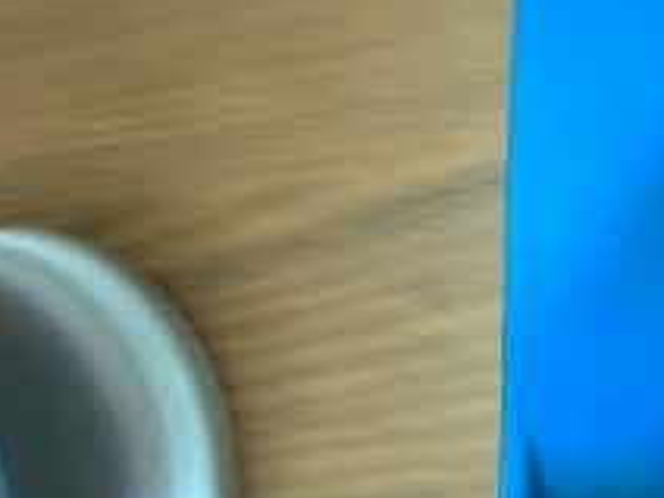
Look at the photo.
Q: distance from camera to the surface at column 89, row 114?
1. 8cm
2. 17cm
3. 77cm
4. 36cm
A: 4
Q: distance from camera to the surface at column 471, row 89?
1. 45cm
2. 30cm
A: 2
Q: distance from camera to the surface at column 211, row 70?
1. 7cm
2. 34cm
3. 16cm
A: 2
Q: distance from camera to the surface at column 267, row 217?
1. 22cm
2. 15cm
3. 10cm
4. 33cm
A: 4
